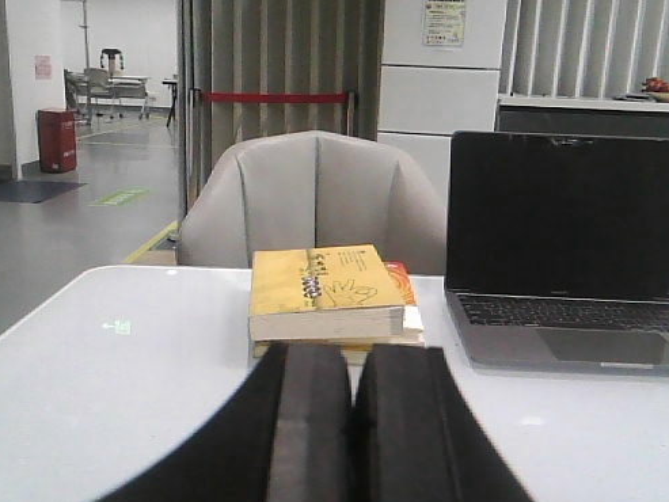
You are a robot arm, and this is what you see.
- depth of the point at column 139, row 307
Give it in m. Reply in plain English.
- The point at column 139, row 307 appears at a camera distance of 0.793 m.
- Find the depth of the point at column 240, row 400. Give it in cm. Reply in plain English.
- Relative to the camera, the point at column 240, row 400 sits at a depth of 9.9 cm.
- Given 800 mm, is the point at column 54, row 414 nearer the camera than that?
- yes
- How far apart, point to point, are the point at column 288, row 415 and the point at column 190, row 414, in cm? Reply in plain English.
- The distance from the point at column 288, row 415 to the point at column 190, row 414 is 48.7 cm.
